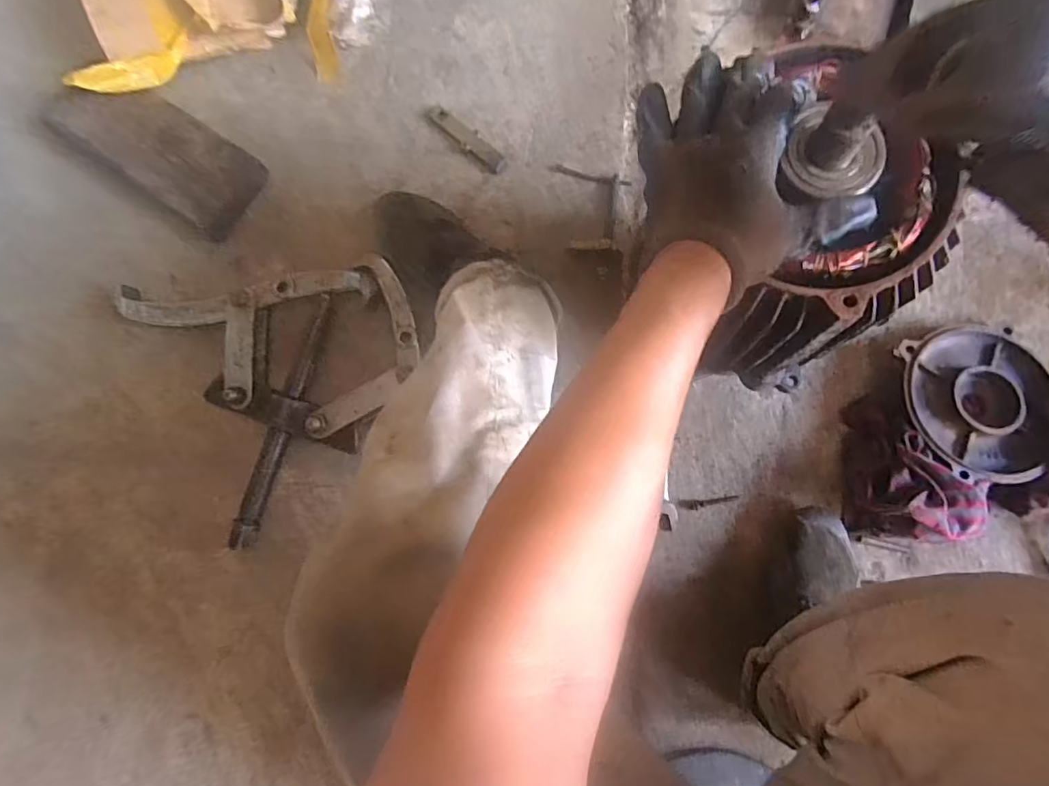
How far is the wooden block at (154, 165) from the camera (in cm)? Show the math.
Edges: (62, 89), (245, 212)
Physical size ≈ 29.8 cm
Apparent size = √((245 − 62)² + (212 − 89)²) = 220 px
Focal length ≈ 520 px
Depth = focal length × physical size / apparent size = 520 × 29.8 / 220 = 70.4 cm
